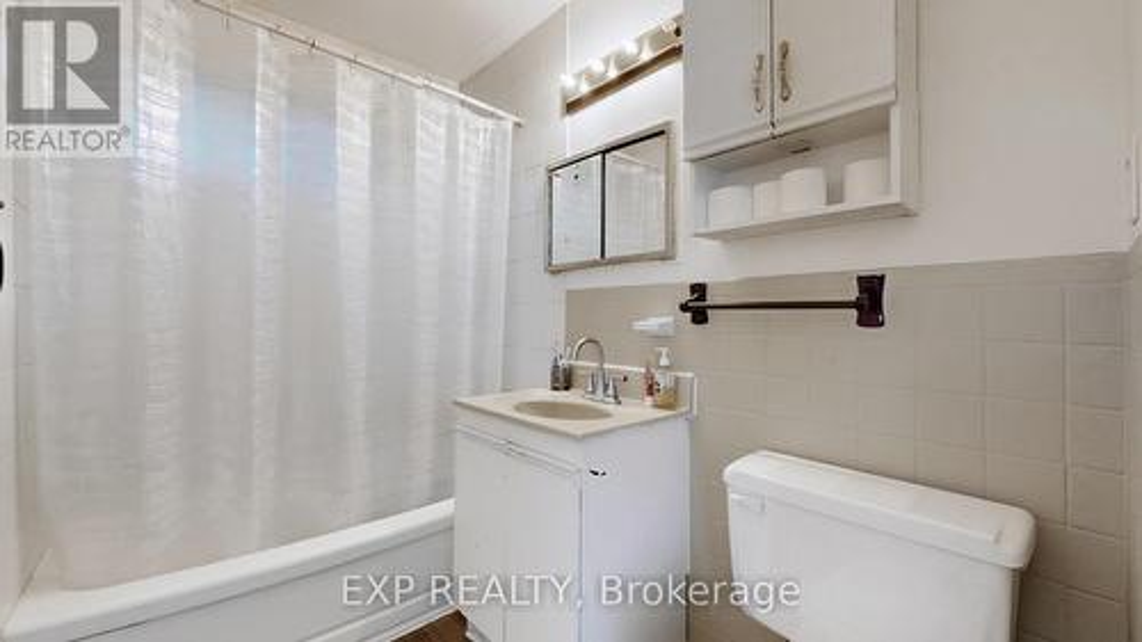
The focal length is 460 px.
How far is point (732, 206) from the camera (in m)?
1.240
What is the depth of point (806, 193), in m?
1.098
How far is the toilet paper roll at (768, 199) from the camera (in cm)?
118.6
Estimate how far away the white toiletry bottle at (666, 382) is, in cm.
145.8
